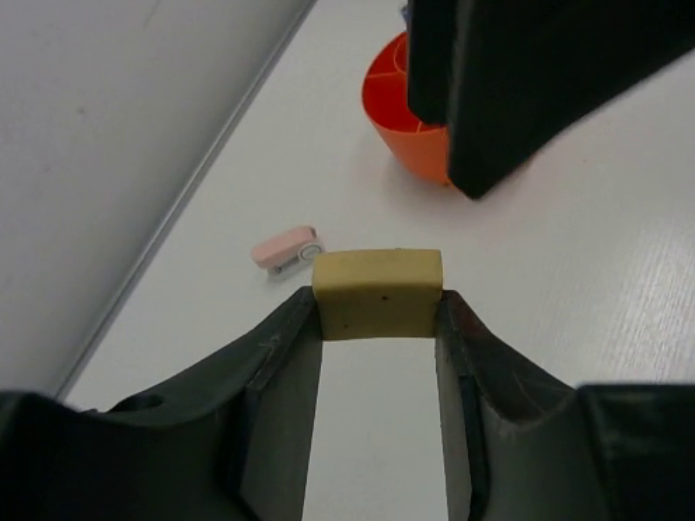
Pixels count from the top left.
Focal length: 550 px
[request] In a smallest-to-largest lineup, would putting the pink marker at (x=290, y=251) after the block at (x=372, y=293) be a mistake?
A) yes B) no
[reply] B)
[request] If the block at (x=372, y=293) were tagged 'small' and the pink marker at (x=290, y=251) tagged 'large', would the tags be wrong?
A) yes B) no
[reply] B)
